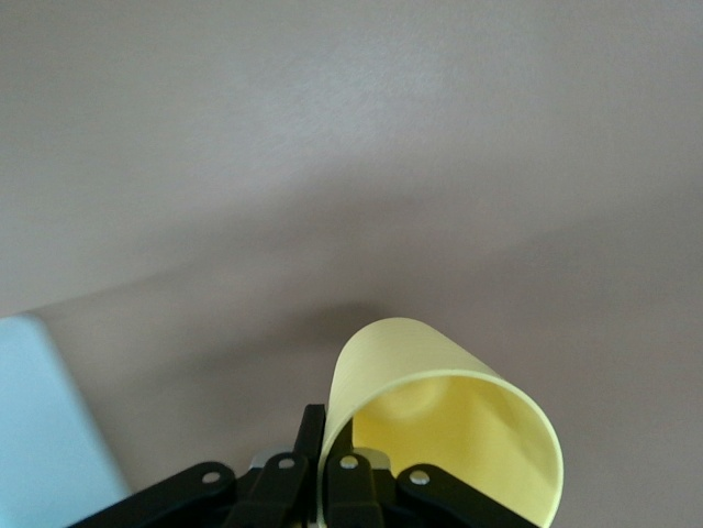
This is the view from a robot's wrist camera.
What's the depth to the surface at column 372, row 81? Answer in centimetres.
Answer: approximately 25 cm
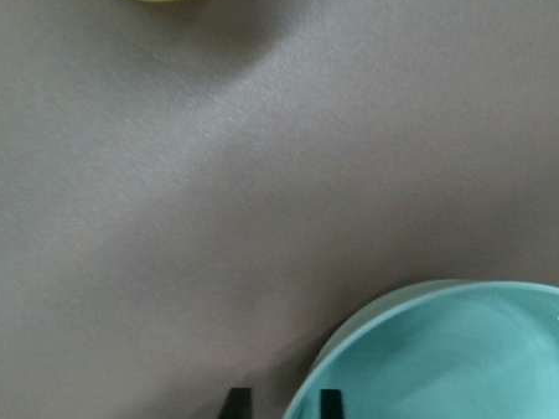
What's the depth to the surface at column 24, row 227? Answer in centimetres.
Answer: approximately 16 cm
